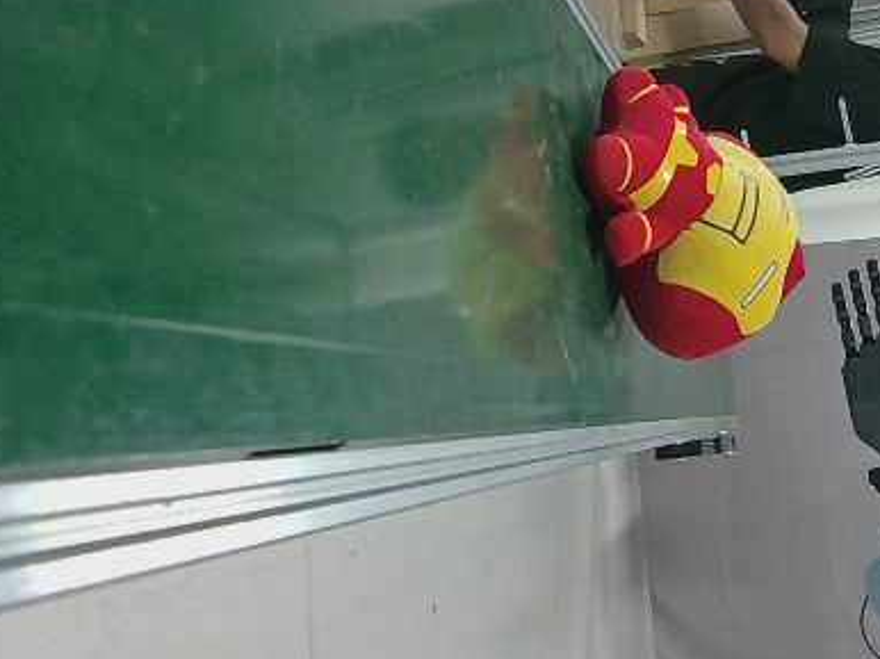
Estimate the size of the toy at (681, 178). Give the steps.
Real span ≈ 18.7 cm
Endpoints: (641, 70), (741, 341)
Span in pixels = √((741 − 641)² + (341 − 70)²) = 289 px
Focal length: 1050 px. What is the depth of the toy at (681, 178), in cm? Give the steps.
Depth = focal length × real span ÷ span in pixels = 1050 × 18.7 ÷ 289 = 67.9 cm
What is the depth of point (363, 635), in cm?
71.8
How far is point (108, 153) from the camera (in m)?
0.185
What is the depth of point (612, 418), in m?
0.628
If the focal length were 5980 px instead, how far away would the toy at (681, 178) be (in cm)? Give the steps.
Depth = focal length × real span ÷ span in pixels = 5980 × 18.7 ÷ 289 = 386.9 cm
